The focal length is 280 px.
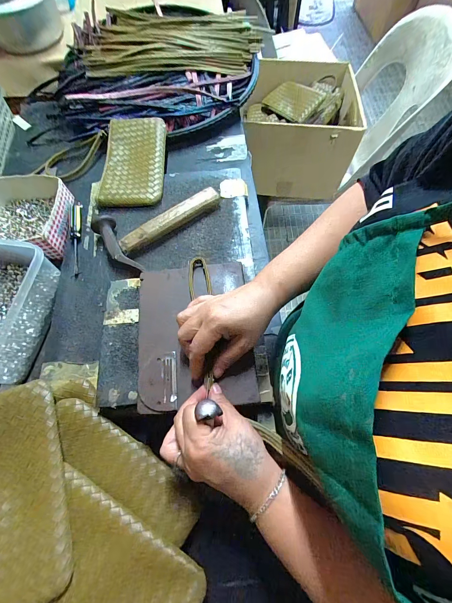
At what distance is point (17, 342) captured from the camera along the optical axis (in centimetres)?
40.5

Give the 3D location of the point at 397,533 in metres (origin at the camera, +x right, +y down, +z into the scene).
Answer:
(0.084, 0.114, 0.137)

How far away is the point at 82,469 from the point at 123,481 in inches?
1.93

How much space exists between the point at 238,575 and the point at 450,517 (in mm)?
283

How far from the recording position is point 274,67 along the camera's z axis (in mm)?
832

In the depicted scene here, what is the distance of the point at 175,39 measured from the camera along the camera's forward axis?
23.92 inches

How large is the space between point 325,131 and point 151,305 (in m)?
0.670

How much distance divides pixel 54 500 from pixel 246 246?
1.279ft

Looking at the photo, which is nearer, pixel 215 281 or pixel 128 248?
pixel 215 281

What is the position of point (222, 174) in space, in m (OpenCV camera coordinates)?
(-0.007, -0.230, 0.507)

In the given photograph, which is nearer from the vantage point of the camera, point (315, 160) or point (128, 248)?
point (128, 248)

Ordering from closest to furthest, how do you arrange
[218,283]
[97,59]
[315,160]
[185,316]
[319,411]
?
[319,411] → [185,316] → [218,283] → [97,59] → [315,160]

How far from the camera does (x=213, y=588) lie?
0.299 m

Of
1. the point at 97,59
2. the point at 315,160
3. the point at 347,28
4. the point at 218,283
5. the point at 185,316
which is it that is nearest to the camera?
the point at 185,316

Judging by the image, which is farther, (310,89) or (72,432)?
(310,89)

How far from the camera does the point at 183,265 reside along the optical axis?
1.444 feet

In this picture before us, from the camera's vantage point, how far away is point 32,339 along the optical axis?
1.331 ft

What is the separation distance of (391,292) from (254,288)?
143 mm

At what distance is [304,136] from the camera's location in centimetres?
73.3

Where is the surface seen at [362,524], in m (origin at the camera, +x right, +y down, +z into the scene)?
(0.065, 0.106, 0.132)

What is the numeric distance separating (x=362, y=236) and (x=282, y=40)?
1.513 metres

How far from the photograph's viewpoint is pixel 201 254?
44.2cm

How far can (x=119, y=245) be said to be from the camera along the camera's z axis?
426 millimetres
